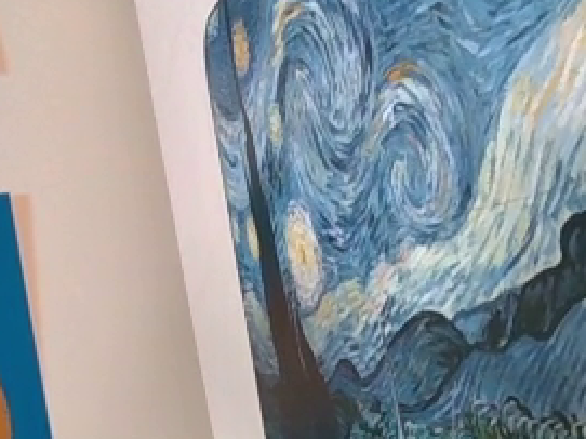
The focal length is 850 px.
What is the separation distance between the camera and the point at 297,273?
7.44 inches

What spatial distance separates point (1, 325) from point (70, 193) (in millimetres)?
136

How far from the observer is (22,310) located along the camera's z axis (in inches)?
31.29

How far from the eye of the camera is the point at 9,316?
79.0 cm

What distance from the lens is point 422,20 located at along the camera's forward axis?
121mm

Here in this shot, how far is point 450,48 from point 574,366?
4.6 cm

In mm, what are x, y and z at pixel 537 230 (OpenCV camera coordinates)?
(29, 1, 100)

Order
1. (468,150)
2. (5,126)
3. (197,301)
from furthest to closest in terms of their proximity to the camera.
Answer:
(5,126), (197,301), (468,150)

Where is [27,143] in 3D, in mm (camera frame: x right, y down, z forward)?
(-242, -68, 831)

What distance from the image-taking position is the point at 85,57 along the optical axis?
0.87 metres

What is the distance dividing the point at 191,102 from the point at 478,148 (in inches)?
21.19

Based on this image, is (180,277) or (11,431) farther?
(180,277)

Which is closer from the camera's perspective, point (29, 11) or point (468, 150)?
point (468, 150)

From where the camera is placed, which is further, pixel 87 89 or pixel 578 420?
pixel 87 89

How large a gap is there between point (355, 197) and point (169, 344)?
2.258ft

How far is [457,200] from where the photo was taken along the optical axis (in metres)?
0.12

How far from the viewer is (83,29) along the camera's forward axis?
873 millimetres

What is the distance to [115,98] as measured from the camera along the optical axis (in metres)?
0.86

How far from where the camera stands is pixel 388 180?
13.9cm

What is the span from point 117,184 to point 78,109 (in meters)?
0.08

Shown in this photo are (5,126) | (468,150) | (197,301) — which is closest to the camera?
(468,150)

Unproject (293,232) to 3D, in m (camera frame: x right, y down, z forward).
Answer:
(0.000, 0.003, 0.189)

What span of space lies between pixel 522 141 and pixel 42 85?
0.80 m
